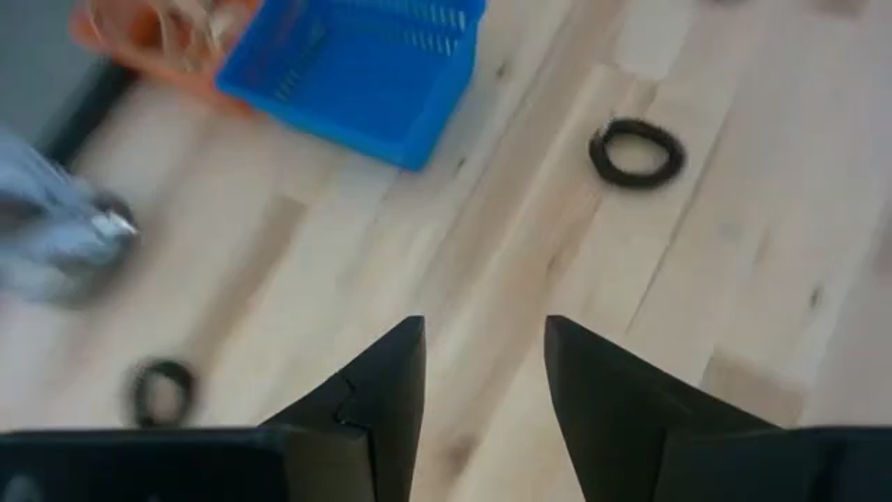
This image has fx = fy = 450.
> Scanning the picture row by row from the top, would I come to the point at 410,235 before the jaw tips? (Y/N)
Y
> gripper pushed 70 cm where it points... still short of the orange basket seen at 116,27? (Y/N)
N
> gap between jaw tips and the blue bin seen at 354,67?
30.1 cm
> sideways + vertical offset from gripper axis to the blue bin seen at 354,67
8.4 cm to the left / 7.3 cm up
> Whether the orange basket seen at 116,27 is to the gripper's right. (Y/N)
N
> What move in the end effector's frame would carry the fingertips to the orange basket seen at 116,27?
28.1 cm to the left / 10.6 cm up / 30.5 cm forward
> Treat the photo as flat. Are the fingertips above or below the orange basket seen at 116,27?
below
